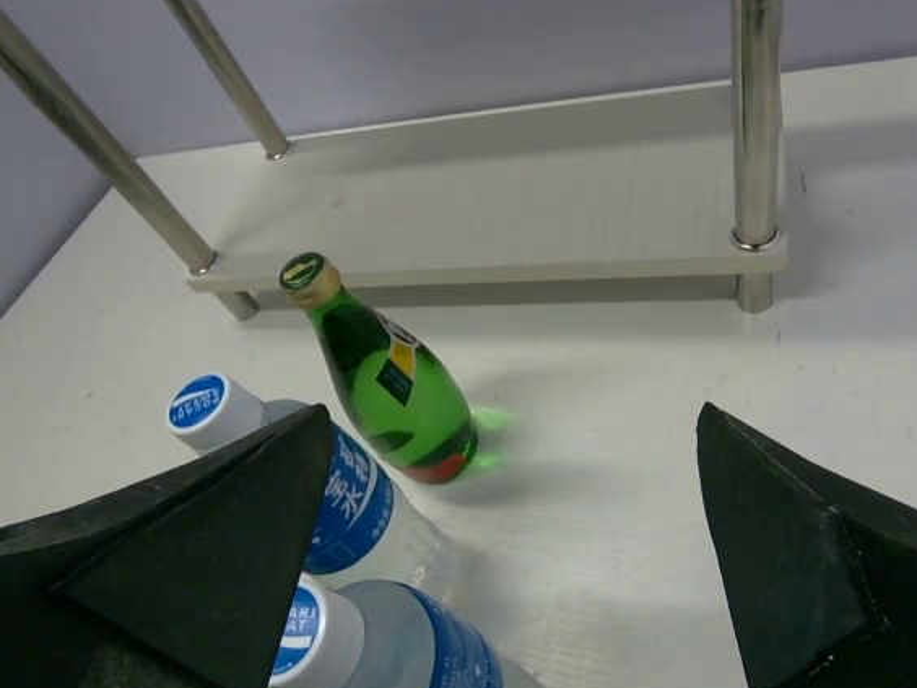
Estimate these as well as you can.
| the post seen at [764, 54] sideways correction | 12 cm to the right. |
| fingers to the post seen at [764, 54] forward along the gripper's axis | 23 cm. |
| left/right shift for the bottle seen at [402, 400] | 7 cm to the left. |
